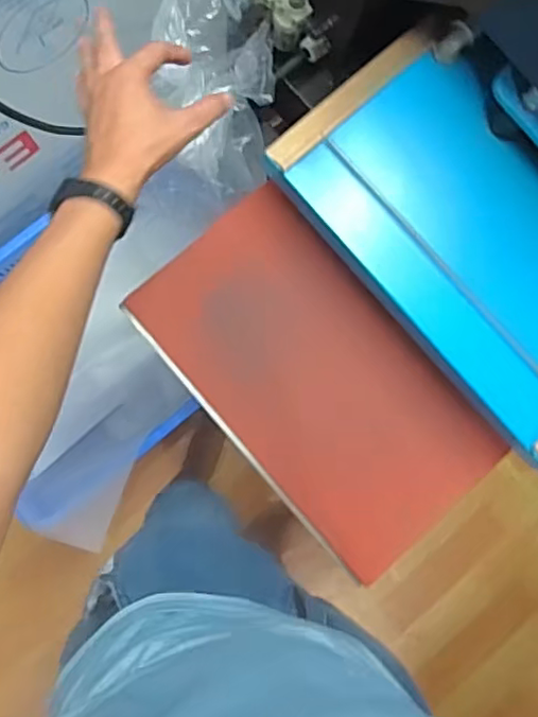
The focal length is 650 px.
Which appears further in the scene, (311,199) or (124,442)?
(124,442)

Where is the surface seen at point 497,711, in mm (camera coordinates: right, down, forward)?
(500, 763, 1519)

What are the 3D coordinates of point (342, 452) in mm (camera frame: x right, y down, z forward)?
(80, 99, 731)

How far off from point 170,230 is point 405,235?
715 mm

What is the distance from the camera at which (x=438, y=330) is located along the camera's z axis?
25.85 inches

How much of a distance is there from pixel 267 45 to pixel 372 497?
1.759 ft

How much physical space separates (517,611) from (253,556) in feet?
3.480

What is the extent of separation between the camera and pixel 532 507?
154.2 cm

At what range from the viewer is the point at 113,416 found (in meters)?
1.281

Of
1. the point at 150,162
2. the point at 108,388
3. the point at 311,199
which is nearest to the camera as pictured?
the point at 150,162

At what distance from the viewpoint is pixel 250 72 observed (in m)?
0.707

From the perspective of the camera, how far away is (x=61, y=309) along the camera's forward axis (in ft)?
1.430

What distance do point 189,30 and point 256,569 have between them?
0.604 metres

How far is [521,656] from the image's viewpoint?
153.7cm

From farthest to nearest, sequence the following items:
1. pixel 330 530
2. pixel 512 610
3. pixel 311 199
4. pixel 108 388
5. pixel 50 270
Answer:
pixel 512 610 > pixel 108 388 > pixel 330 530 > pixel 311 199 > pixel 50 270

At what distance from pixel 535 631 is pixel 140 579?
4.038ft

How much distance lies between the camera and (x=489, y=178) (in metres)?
0.664

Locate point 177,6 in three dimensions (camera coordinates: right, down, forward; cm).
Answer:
(-10.4, -40.0, 70.1)

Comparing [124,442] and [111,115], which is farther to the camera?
[124,442]

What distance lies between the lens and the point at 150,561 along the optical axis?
652mm

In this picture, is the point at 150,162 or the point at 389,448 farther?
the point at 389,448

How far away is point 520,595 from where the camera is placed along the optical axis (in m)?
1.542

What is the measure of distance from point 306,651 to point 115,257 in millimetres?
926
